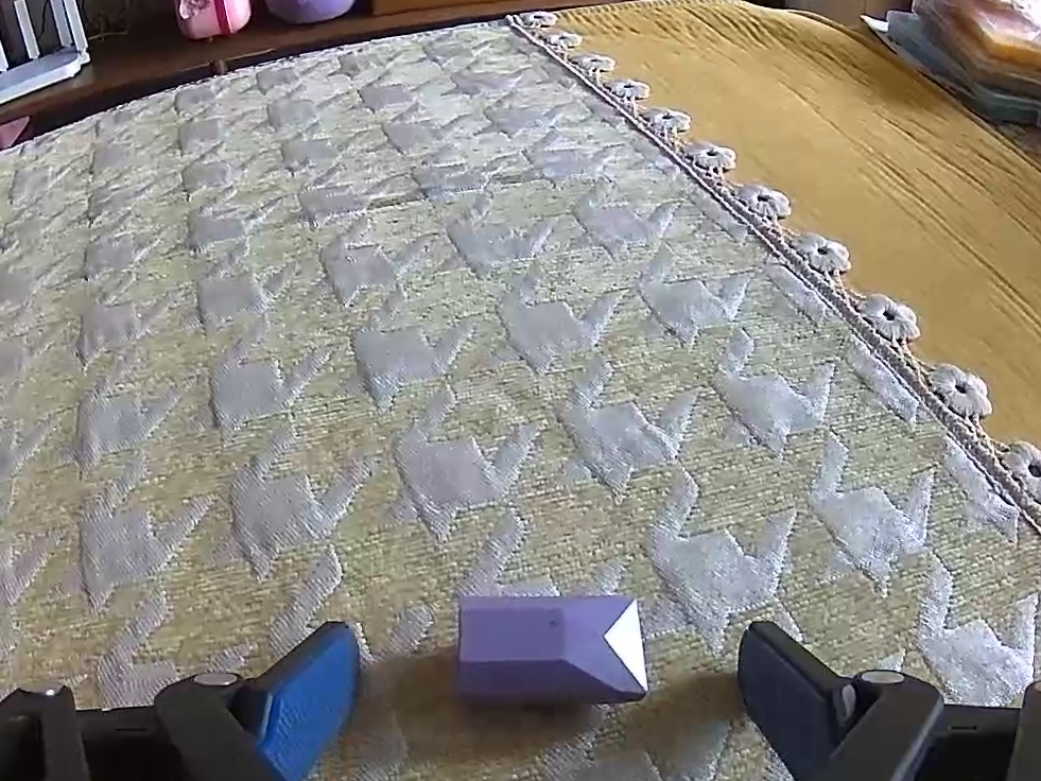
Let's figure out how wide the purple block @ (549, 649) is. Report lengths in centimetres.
Roughly 2.2 cm
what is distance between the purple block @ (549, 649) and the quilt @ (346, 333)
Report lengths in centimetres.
Roughly 12.4 cm
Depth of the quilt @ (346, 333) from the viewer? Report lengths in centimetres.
Roughly 23.0 cm
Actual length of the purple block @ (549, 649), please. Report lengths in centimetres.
Roughly 3.7 cm
